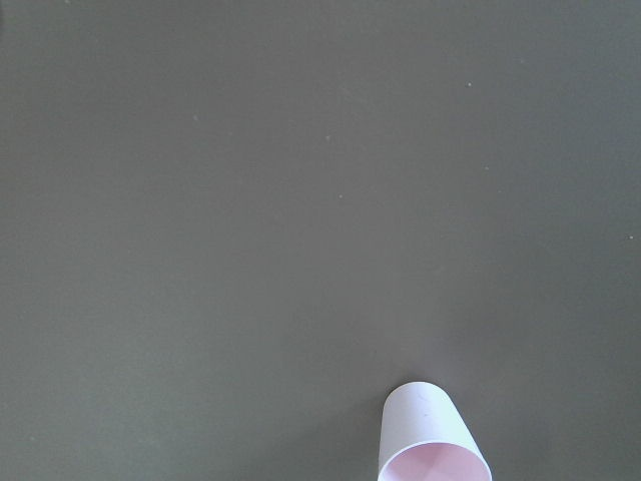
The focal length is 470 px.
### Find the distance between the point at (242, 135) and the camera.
About 31.8 cm from the camera.

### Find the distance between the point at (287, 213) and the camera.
About 33.5 cm from the camera.

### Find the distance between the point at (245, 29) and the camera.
About 29.6 cm from the camera.

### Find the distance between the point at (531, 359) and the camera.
About 36.7 cm from the camera.

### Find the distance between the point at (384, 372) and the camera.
About 37.7 cm from the camera.

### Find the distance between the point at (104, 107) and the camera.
About 31.6 cm from the camera.

